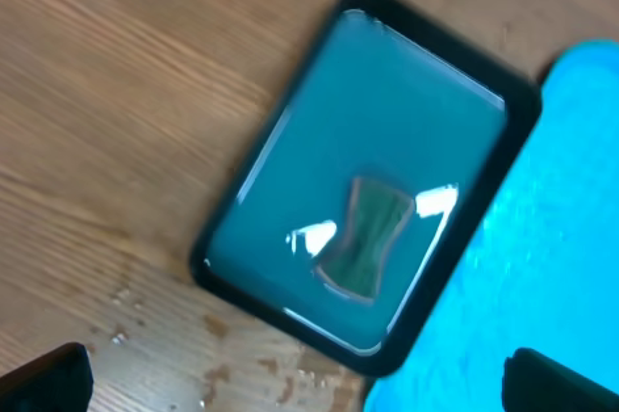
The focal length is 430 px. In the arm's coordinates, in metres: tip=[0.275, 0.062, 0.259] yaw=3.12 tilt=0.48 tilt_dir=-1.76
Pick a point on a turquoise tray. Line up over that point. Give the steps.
Turquoise tray: pixel (584, 281)
Spot straight below the gripper: (269, 259)
Offset right in the image ≈ 0.281 m
Offset up in the image ≈ -0.018 m
Image right, in the arm's axes = (cos(yaw), sin(yaw)) = (cos(3.12), sin(3.12)) = (-1.000, 0.022)
Image up, in the arm's axes = (-sin(yaw), cos(yaw)) = (-0.022, -1.000)
Move = offset right × image right + offset up × image up = 0.281 × (-1.000, 0.022) + (-0.018) × (-0.022, -1.000) = (-0.281, 0.024) m
Goal = tip + move = (0.275, 0.062) + (-0.281, 0.024) = (-0.006, 0.086) m
Distance to move = √((-0.281)² + 0.024²) = 0.282 m
Lined up before the move (within 0.02 m)? 0.282 ≥ 0.02, so no
